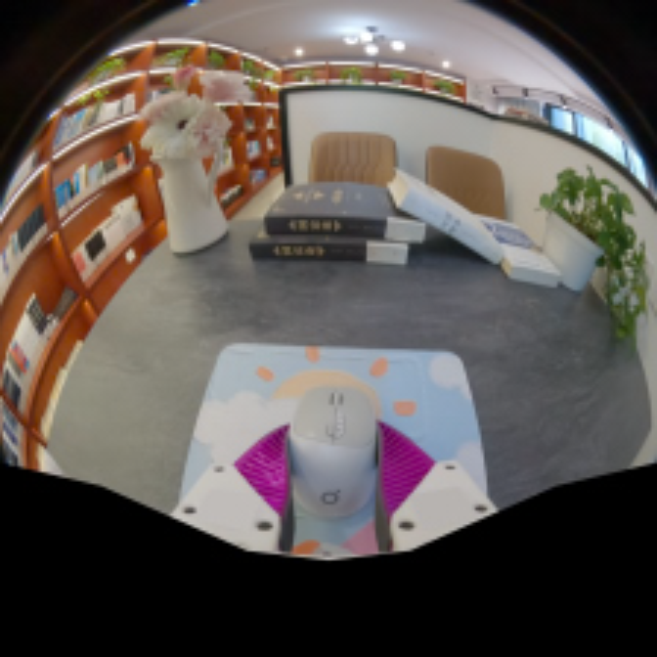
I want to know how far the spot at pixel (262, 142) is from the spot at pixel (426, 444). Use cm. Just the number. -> 415.0
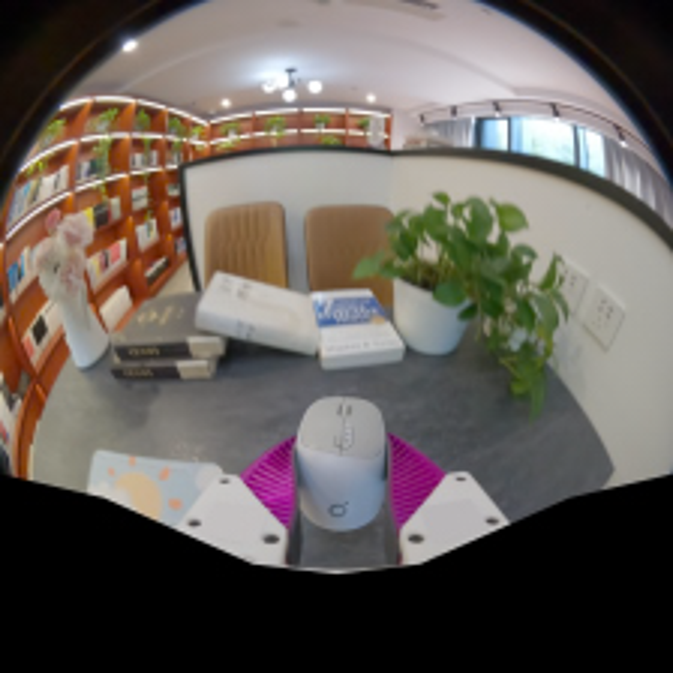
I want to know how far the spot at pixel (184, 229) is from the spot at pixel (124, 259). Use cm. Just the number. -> 124.2
